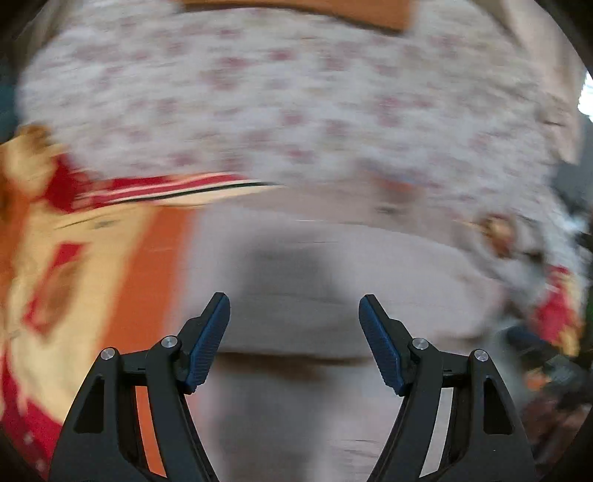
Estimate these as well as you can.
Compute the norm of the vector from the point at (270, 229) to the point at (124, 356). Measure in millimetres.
209 millimetres
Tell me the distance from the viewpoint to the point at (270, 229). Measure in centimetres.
25.9 centimetres
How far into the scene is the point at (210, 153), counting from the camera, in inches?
11.7 inches
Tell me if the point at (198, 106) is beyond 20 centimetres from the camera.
yes
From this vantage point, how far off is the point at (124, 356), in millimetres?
64 millimetres
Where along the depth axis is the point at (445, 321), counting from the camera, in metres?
0.181 metres
